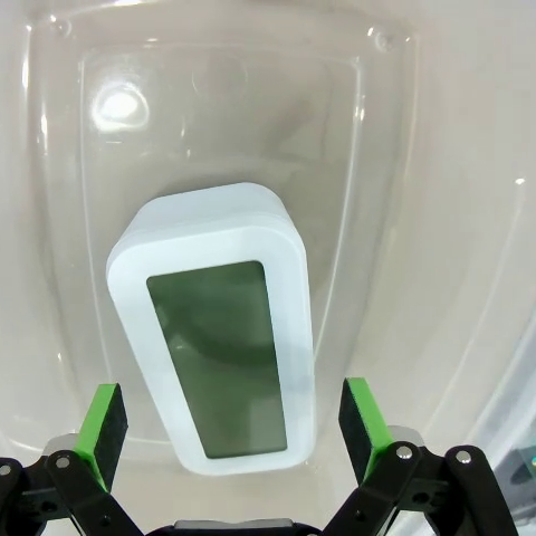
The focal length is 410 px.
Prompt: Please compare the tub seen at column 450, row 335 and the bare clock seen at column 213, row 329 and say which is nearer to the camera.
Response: the bare clock

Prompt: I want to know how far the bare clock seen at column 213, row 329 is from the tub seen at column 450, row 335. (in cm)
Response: 13.8cm

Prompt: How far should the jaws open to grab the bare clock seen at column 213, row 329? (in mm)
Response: 68mm

